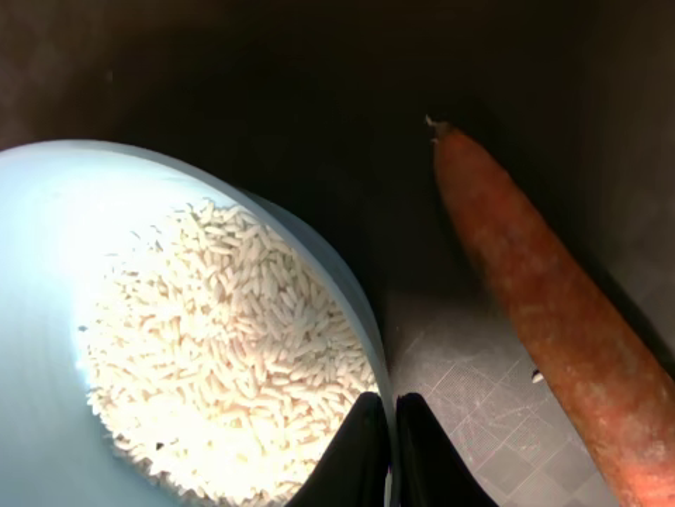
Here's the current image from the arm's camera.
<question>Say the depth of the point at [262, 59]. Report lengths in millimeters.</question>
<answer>Around 121 millimeters</answer>
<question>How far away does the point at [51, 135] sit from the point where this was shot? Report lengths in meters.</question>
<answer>Around 0.143 meters</answer>
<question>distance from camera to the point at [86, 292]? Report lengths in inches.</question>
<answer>Around 5.5 inches</answer>
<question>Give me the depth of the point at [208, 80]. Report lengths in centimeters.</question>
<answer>Around 12.6 centimeters</answer>
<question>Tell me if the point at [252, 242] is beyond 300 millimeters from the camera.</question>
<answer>No</answer>
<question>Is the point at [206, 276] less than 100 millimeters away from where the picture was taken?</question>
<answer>No</answer>
